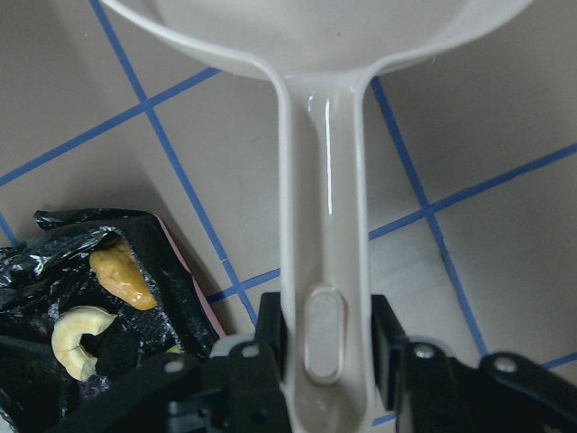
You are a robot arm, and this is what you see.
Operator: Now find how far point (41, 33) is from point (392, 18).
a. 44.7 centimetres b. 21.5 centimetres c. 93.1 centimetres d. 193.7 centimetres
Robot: a.
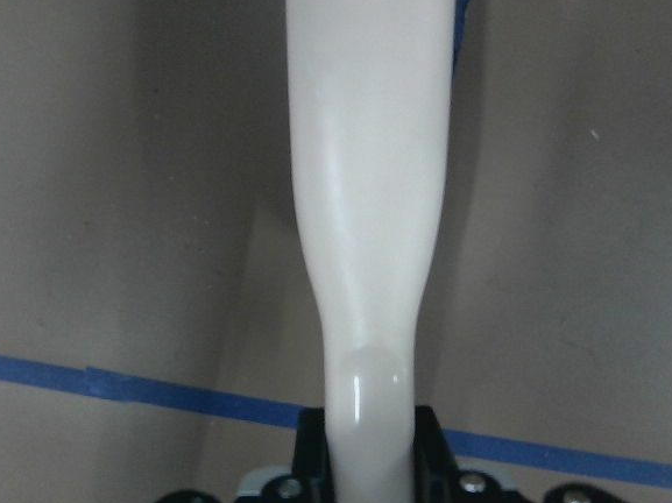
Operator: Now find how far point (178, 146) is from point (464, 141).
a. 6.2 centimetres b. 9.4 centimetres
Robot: b.
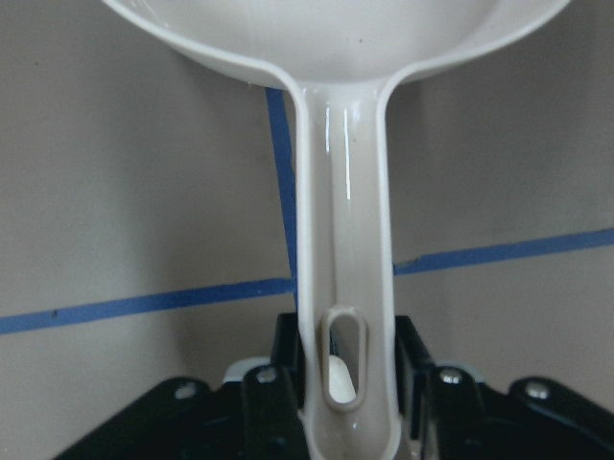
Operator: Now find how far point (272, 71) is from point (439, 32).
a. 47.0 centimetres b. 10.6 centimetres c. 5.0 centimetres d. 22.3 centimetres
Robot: b.
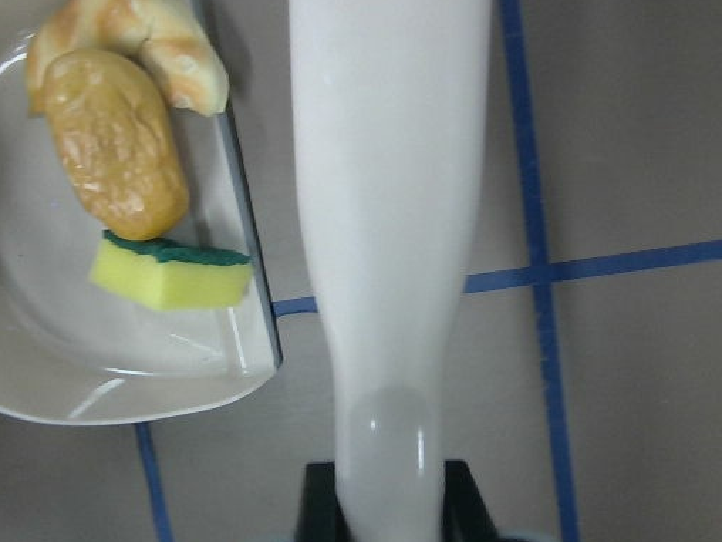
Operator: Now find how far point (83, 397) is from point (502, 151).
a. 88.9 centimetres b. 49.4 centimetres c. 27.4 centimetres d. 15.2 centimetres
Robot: c.
